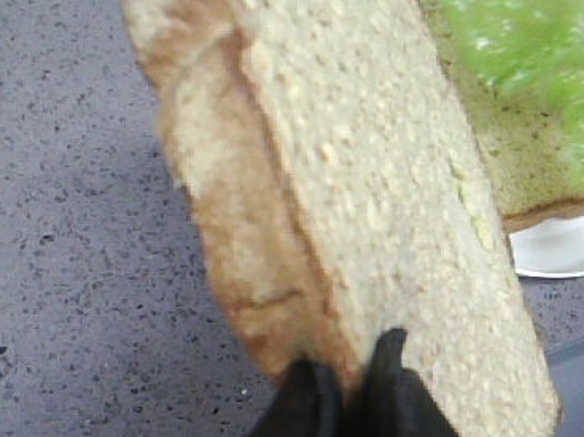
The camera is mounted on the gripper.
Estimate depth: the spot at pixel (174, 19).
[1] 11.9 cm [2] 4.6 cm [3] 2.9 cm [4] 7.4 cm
[1] 11.9 cm
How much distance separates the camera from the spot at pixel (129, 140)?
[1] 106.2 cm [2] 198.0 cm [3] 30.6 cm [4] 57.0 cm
[3] 30.6 cm
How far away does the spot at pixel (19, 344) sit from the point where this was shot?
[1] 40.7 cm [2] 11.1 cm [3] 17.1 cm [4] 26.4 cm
[4] 26.4 cm
